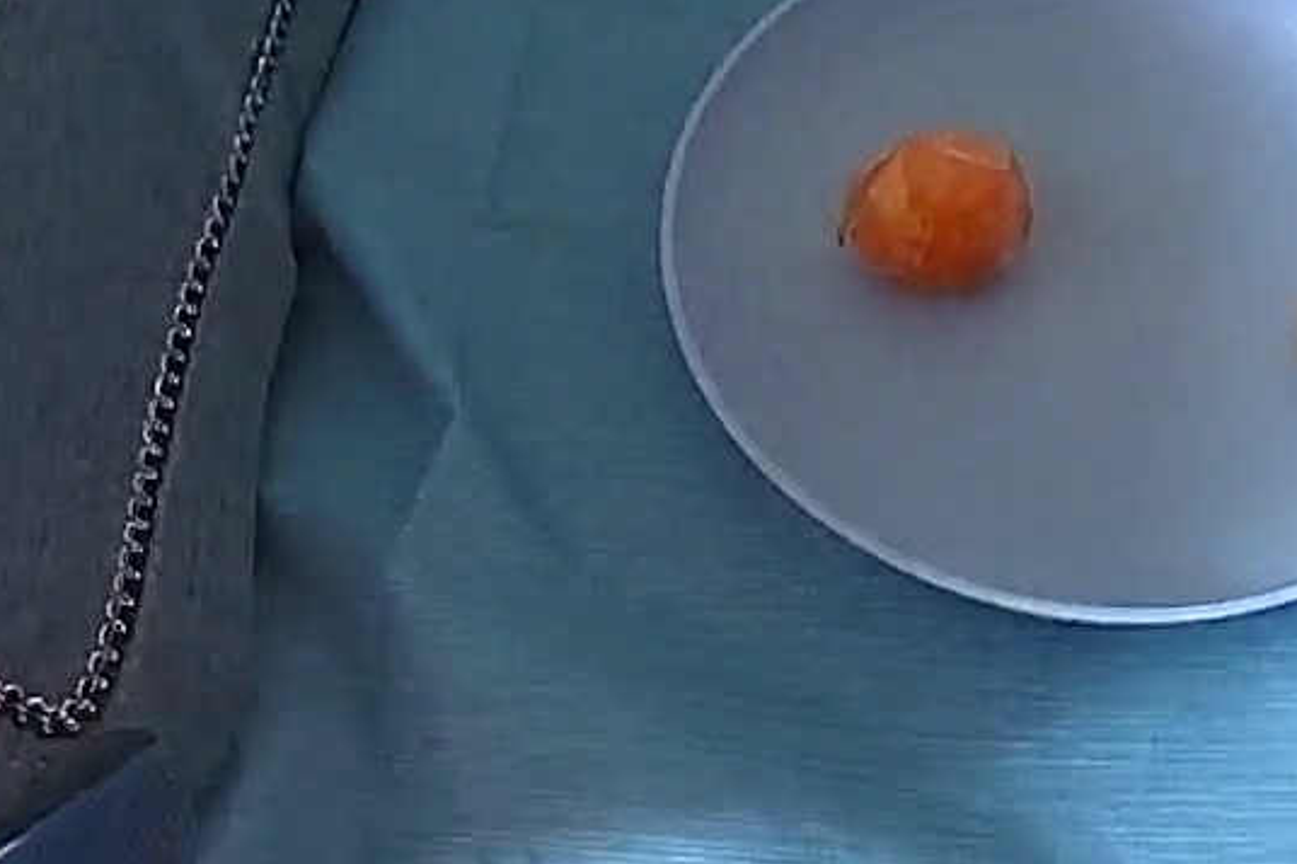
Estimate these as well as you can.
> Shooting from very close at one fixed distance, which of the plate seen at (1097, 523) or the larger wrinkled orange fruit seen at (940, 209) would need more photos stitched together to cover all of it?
the plate
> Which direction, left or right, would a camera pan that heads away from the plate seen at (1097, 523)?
left
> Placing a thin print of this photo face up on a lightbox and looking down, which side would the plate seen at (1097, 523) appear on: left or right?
right
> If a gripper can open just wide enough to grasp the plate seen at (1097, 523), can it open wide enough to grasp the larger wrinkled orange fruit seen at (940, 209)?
yes
